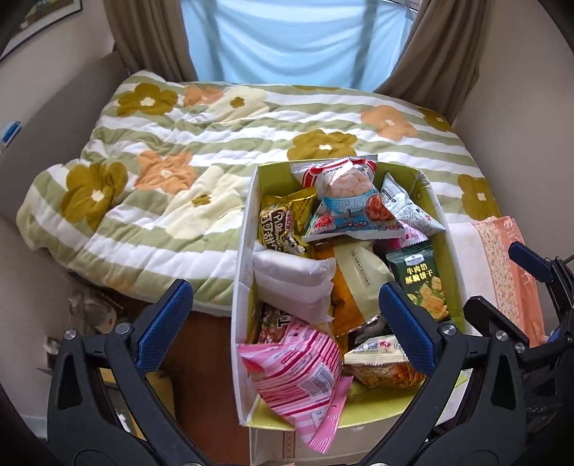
**What's the distance from my viewpoint to the pink striped pack near 301,369? A rough figure will do.**
~14 centimeters

**What's the distance from my viewpoint to the Oishi shrimp chip bag near 348,201? A rough figure will do.**
~21 centimeters

**What's the distance from my viewpoint to the floral quilt near 201,151? A rough figure will do.**
~75 centimeters

**What's the distance from my viewpoint to the dark green cracker pack near 420,280? A rough figure will do.**
~22 centimeters

**What's the distance from my viewpoint to the spot at 246,257? A rough figure will do.**
~22 centimeters

